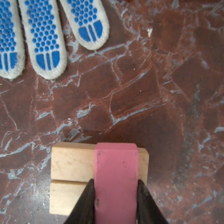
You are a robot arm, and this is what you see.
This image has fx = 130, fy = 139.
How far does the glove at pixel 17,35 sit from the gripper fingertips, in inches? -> 5.3
